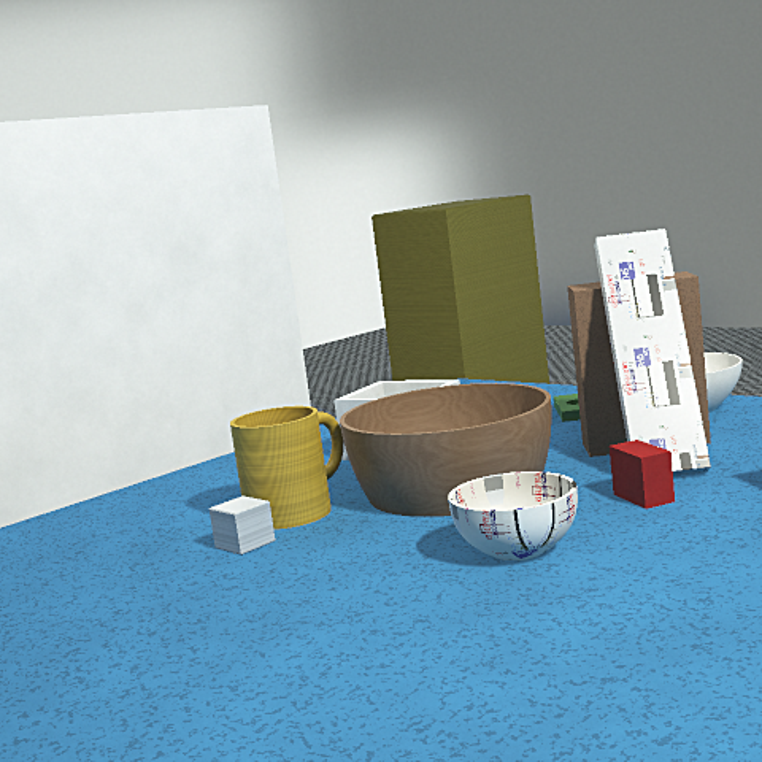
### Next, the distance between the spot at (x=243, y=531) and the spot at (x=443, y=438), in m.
0.154m

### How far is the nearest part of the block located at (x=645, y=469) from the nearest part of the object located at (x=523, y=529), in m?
0.067m

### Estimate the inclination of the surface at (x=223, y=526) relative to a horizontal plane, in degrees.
90°

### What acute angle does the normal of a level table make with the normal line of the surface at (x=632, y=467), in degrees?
90°

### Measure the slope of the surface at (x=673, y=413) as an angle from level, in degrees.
60°

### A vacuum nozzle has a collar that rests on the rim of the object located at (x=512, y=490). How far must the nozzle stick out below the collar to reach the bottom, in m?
0.036m

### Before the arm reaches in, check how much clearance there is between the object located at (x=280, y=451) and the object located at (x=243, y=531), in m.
0.014m

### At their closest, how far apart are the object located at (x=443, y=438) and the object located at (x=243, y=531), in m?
0.076m

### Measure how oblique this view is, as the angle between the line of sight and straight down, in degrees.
79°

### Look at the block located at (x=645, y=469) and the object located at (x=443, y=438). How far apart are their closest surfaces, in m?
0.050m

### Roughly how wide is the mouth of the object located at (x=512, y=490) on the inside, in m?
0.076m

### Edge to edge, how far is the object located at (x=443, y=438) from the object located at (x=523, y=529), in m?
0.040m

